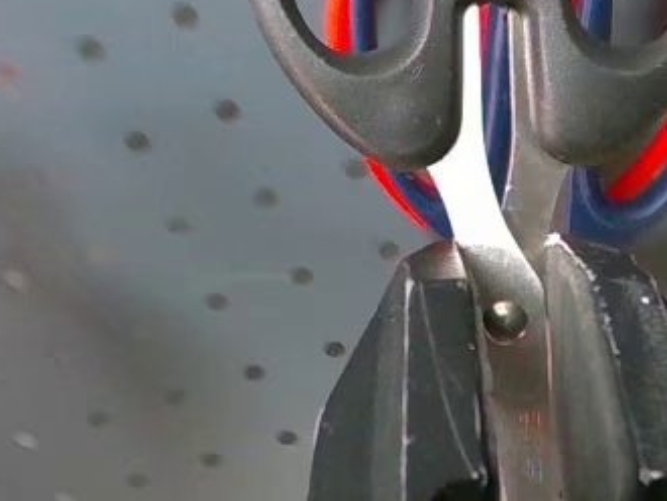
For point (67, 344) and point (633, 447), which is farther from the camera?
point (67, 344)
For point (526, 485) and point (195, 21), which is farther from the camera?
point (195, 21)
For point (134, 491) and point (538, 376), which is farther from the camera?
point (134, 491)
What's the z-distance of point (55, 118) from the camera in millimetres? No need to be exact. Number only.
211
